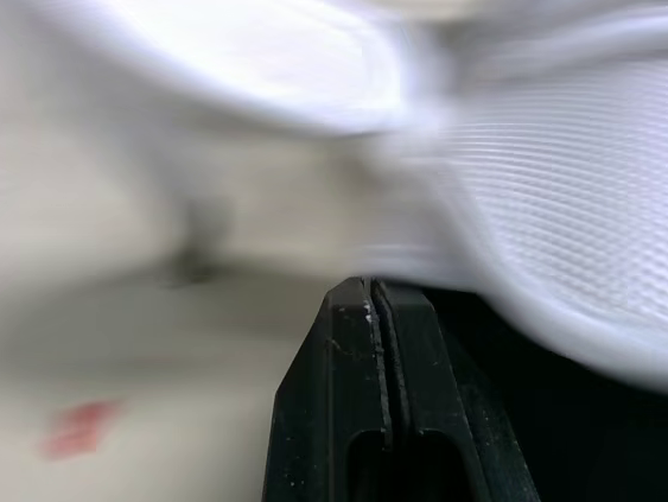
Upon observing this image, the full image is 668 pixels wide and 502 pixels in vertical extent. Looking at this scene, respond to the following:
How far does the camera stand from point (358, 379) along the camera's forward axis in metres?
0.06

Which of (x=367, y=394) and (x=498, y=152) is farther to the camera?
(x=498, y=152)

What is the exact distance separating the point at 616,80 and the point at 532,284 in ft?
0.12

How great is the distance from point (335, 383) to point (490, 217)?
37 millimetres

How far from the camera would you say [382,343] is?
2.63 inches

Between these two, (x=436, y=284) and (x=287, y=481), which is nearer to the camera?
(x=287, y=481)

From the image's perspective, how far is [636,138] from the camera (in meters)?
0.07

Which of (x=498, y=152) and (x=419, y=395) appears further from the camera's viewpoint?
(x=498, y=152)

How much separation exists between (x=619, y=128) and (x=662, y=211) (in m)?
0.01

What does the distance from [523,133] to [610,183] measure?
1.7cm

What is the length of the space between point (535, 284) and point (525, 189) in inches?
0.62

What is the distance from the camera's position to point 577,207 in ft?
0.23

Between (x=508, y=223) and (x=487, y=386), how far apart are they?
1.02 inches

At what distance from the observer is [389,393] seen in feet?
0.20

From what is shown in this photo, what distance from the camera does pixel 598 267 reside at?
0.215ft

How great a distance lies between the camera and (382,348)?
0.07m

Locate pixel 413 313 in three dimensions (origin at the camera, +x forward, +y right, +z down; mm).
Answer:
(70, 12, 9)

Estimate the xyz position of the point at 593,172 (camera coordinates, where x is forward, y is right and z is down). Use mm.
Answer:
(71, 39, -12)

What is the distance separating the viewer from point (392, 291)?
74 mm

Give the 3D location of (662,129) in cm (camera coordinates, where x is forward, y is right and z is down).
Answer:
(7.0, 4.9, -1.8)

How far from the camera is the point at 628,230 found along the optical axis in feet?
0.21
